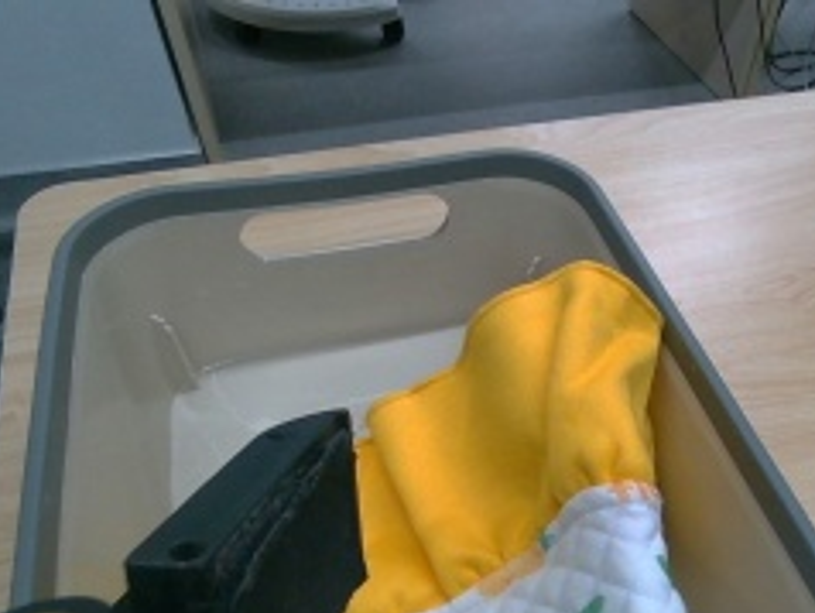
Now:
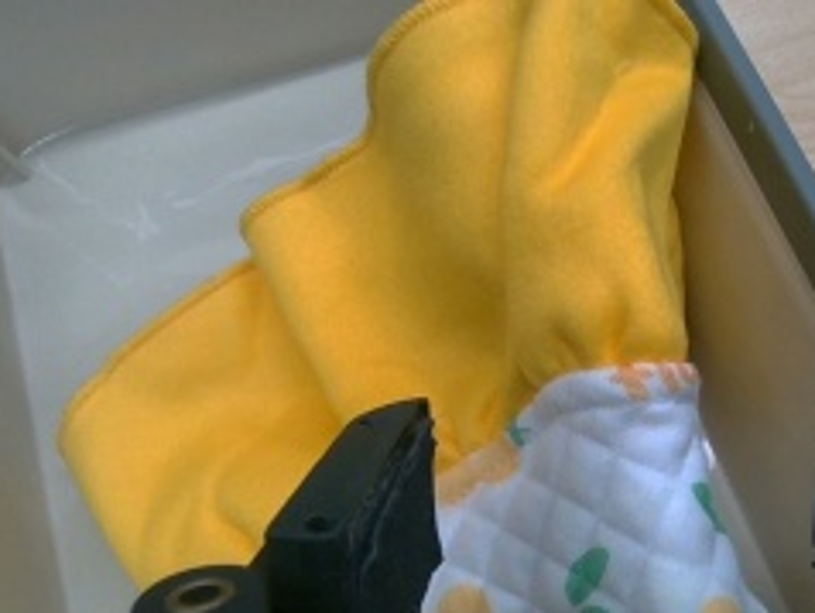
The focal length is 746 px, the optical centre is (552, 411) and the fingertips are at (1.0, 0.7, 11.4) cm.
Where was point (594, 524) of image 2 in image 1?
[595, 582]
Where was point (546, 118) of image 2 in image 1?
[576, 350]
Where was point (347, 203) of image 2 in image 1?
[439, 404]
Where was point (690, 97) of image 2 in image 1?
[658, 351]
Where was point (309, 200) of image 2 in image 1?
[415, 400]
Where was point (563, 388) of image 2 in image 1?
[579, 499]
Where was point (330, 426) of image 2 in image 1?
[411, 547]
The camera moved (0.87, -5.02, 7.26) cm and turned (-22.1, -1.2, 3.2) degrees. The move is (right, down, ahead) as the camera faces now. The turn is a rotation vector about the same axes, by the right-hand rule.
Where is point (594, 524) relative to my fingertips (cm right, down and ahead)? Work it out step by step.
Match in image 1: (595, 582)
Lens distortion: small
Without the rotation = (595, 582) rotated by (22.1, 1.2, -3.2) degrees = (612, 287)
Shift in y = 287 - 524 = -237 px
Pixels from centre = 287 - 411 = -124 px
Depth = (focal length * move down - pixels from centre * move ahead) / shift = (746 * (-5.02) - (-124) * 7.26) / (-237) = (-3744.92 - (-900.24)) / (-237) = -2844.68 / (-237) = 12.0 cm
Right of the camera = (x - centre x) * depth / focal length = (594 - 552) * 12.0 / 746 = 0.7 cm
Down from the camera = (y - centre y) * depth / focal length = (524 - 411) * 12.0 / 746 = 1.8 cm
From the fingertips = (right, down, depth) - fingertips = (0.7, 1.8, 12.0) - (1.0, 0.7, 11.4) = (-0.3, 1.1, 0.6) cm
Would the fingertips close on that exact spot? maybe
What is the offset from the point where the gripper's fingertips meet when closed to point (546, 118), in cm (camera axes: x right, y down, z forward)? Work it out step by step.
Match in image 1: (576, 350)
Lens distortion: small
Without the rotation = (576, 350) rotated by (22.1, 1.2, -3.2) degrees = (583, 33)
Shift in y = 33 - 118 = -85 px
Pixels from centre = 33 - 411 = -378 px
Depth = (focal length * move down - pixels from centre * move ahead) / shift = (746 * (-5.02) - (-378) * 7.26) / (-85) = (-3744.92 - (-2744.28)) / (-85) = -1000.64 / (-85) = 11.8 cm
Right of the camera = (x - centre x) * depth / focal length = (546 - 552) * 11.8 / 746 = -0.1 cm
Down from the camera = (y - centre y) * depth / focal length = (118 - 411) * 11.8 / 746 = -4.6 cm
From the fingertips = (right, down, depth) - fingertips = (-0.1, -4.6, 11.8) - (1.0, 0.7, 11.4) = (-1.1, -5.3, 0.4) cm
Would the fingertips close on that exact spot? no
